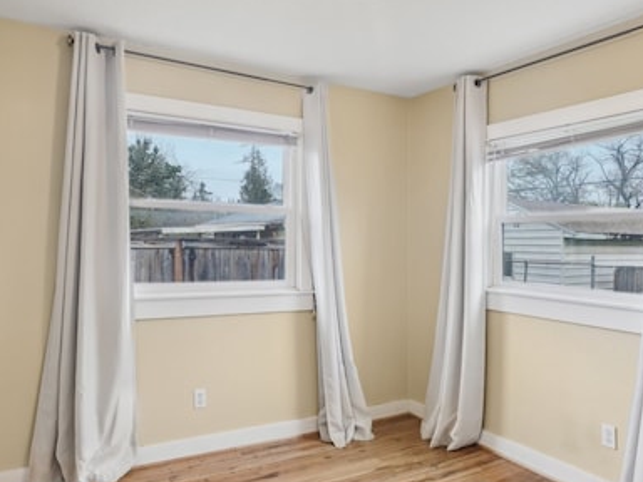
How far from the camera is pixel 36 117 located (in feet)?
8.70

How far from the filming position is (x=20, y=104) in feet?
8.58

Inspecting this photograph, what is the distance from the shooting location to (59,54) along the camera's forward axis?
2.70 meters

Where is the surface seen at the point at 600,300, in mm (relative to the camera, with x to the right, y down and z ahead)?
(1501, 320, 2690)

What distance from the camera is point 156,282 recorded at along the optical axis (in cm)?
308

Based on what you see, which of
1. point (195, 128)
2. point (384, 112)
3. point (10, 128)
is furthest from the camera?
point (384, 112)

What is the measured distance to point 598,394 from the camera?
104 inches

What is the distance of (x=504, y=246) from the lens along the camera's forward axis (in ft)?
10.9

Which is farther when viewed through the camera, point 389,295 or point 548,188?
point 389,295

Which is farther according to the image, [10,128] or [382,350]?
[382,350]

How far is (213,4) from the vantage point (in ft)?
7.85

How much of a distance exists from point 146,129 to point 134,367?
4.64ft

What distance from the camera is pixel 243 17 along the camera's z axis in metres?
2.54

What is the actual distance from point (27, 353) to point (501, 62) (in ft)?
10.7

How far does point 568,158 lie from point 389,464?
211 cm

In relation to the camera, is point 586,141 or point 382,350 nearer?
point 586,141

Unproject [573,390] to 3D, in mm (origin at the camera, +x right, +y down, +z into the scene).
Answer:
(1398, 831, 2769)

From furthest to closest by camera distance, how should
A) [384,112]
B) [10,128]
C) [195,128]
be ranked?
[384,112]
[195,128]
[10,128]

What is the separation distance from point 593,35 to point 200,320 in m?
2.76

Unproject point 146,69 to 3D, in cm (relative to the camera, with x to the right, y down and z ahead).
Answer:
(-103, -101, 293)

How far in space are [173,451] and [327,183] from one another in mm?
1951

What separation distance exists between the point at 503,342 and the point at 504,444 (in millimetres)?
635

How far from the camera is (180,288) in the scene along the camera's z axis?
3.14 m
